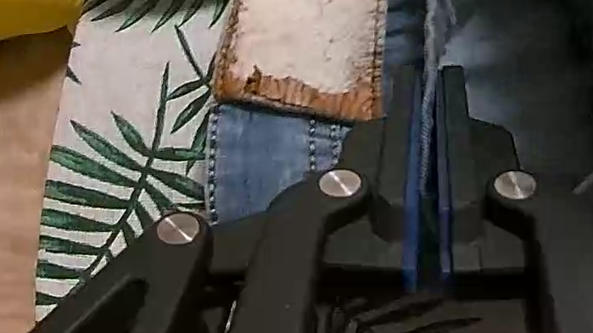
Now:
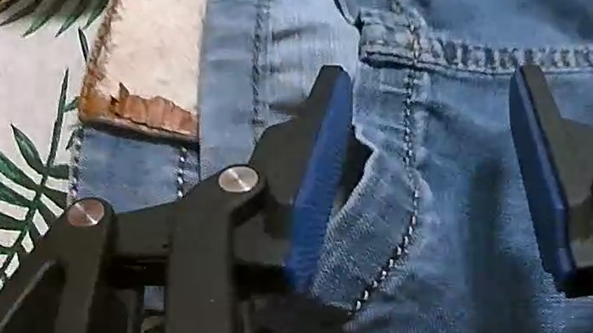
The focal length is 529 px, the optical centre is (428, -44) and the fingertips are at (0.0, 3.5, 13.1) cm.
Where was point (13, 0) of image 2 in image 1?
out of view
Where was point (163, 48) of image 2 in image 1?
[287, 36]
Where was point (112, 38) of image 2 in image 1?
[240, 27]
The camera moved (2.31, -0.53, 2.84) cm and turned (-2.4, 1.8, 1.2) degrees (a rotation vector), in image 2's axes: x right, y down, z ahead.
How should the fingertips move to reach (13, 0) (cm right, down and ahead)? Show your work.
Match in image 1: out of view, so can't triangulate
Estimated depth ≈ 16.9 cm
Right of the camera ≈ -17.3 cm
Down from the camera ≈ 1.8 cm
Offset = (right, down, depth) - fingertips = (-17.3, 1.8, 16.9) - (0.0, 3.5, 13.1) = (-17.3, -1.7, 3.8) cm
Would the fingertips close on that exact spot? no
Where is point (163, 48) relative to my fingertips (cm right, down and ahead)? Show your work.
Match in image 1: (287, 36)
Lens distortion: too large to triangulate
Estimated depth ≈ 12.5 cm
Right of the camera ≈ -7.0 cm
Down from the camera ≈ 2.4 cm
Offset = (right, down, depth) - fingertips = (-7.0, 2.4, 12.5) - (0.0, 3.5, 13.1) = (-7.0, -1.1, -0.6) cm
Would the fingertips close on that exact spot? no
